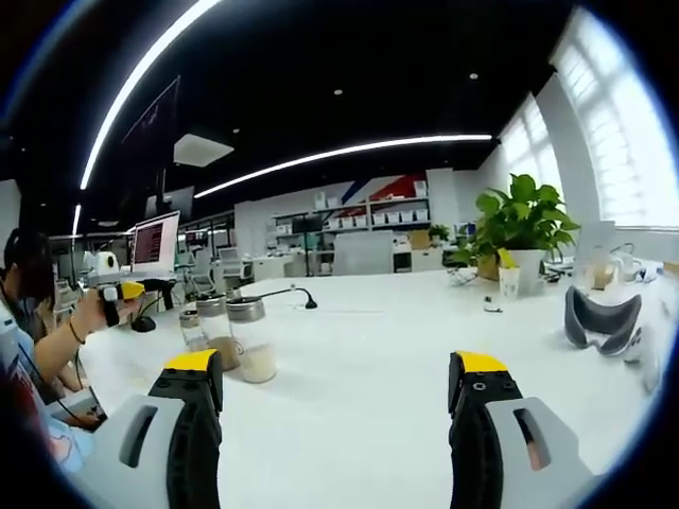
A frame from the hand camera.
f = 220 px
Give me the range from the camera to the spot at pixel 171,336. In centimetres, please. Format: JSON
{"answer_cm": 41.8}
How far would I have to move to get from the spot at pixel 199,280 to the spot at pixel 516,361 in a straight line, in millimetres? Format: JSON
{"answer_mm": 3447}
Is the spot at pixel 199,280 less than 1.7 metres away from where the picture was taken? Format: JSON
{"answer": false}
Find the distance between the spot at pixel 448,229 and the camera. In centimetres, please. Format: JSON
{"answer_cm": 308.9}
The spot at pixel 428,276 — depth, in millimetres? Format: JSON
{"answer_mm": 979}
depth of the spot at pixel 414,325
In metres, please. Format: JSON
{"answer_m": 0.448}
